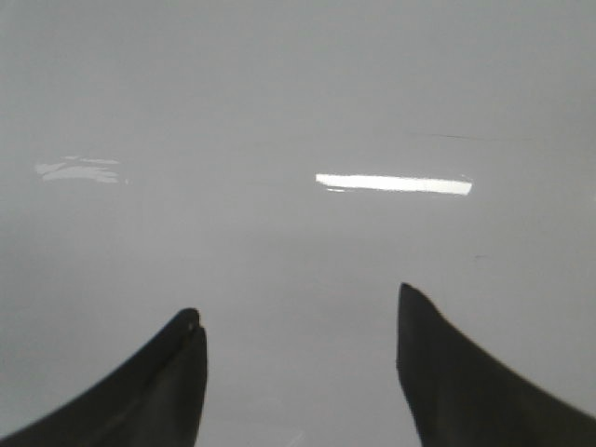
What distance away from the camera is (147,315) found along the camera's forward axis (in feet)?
1.388

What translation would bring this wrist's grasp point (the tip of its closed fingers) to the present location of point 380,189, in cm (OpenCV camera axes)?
(7.0, -5.2, 27.3)

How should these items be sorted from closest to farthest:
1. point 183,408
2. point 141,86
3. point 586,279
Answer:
point 183,408 → point 586,279 → point 141,86

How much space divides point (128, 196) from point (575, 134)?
382mm

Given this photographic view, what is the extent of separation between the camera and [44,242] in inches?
17.02

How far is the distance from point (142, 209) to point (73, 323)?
0.127 m

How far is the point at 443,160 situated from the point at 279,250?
15.9 cm

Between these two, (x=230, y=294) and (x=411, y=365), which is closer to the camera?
(x=411, y=365)

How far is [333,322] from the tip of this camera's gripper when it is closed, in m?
0.294

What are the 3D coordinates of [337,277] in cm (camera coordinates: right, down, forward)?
(3.7, 5.6, 39.9)

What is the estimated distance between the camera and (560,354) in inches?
14.83

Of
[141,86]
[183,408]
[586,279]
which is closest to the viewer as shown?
[183,408]

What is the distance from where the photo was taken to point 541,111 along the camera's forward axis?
1.215ft

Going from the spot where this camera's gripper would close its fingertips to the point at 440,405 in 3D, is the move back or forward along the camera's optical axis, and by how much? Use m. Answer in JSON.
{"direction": "back", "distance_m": 0.028}

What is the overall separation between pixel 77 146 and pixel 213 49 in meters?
0.154

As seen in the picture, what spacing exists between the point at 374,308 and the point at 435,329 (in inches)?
12.10

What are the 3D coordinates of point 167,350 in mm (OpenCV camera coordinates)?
(-25, 27, 90)

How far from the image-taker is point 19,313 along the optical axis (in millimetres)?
437

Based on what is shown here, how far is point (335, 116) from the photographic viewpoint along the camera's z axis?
392mm

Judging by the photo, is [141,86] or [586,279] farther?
[141,86]

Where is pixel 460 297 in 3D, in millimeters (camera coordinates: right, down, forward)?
(138, 71, 385)

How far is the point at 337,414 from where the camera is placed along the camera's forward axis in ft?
1.330

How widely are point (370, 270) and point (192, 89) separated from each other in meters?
0.223

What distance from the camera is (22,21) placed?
42.5 centimetres

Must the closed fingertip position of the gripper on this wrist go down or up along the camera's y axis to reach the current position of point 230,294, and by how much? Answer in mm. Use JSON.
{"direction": "down", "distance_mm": 42}

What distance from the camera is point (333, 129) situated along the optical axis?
0.393 metres

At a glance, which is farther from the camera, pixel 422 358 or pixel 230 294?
pixel 230 294
